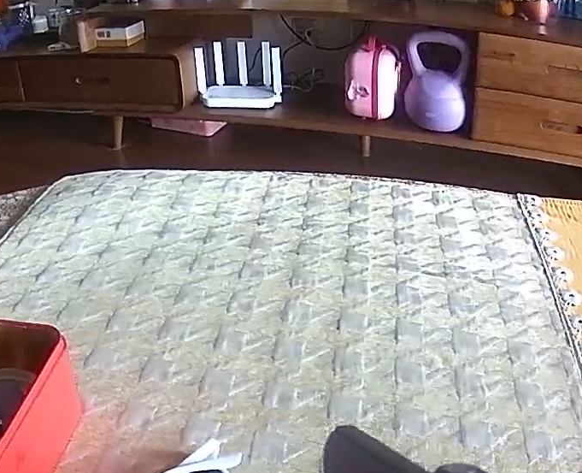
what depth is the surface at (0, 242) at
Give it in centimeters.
56.1 centimeters

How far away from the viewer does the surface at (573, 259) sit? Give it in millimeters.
549 millimeters

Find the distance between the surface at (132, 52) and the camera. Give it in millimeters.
1779 millimeters

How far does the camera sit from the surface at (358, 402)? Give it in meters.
0.396 meters

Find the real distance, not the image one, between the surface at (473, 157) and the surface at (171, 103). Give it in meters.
0.889 meters

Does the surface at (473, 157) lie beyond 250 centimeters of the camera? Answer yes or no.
no

